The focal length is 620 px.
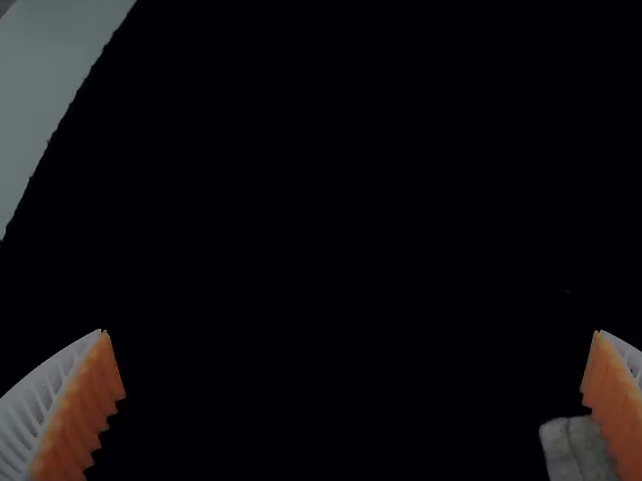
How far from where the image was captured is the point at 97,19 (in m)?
0.534

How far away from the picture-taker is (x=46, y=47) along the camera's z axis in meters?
0.510

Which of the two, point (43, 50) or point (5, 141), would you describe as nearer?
point (5, 141)

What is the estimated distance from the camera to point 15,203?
0.374 meters

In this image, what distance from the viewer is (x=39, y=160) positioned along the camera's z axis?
400mm

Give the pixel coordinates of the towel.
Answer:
(580,454)

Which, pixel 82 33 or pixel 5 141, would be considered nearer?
pixel 5 141

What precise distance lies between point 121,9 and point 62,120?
19.9cm

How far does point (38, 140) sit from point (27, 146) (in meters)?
0.010

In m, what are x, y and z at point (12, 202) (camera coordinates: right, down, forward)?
(-0.217, -0.027, 0.375)

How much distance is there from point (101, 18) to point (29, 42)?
3.27 inches

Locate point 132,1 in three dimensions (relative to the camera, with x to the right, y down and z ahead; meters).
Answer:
(-0.196, -0.244, 0.552)

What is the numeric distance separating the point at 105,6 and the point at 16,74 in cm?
12.8

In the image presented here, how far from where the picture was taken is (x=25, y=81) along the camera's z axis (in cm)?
47.4

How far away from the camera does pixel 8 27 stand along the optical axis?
55.8 cm

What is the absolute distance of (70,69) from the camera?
0.475 metres

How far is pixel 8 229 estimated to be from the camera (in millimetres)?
339
